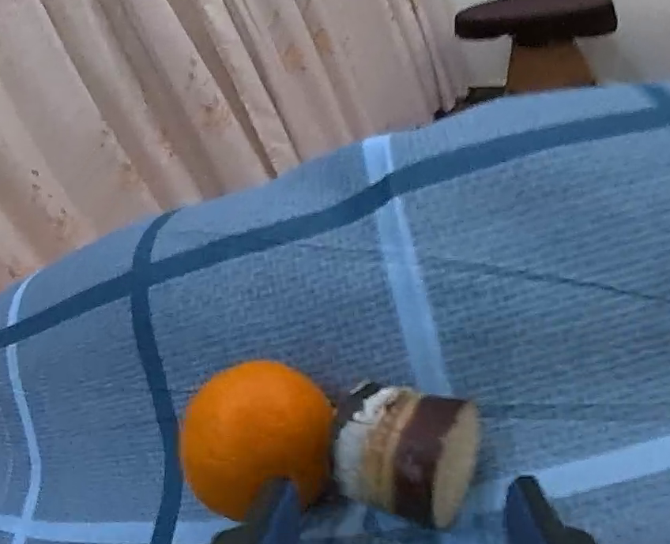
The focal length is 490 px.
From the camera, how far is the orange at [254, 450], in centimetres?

12 cm

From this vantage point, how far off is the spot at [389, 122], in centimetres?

190 cm

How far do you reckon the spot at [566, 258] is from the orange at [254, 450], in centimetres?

10 cm

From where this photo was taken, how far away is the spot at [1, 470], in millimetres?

217 mm

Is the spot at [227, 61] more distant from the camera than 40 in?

yes

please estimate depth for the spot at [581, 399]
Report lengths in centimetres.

12 cm

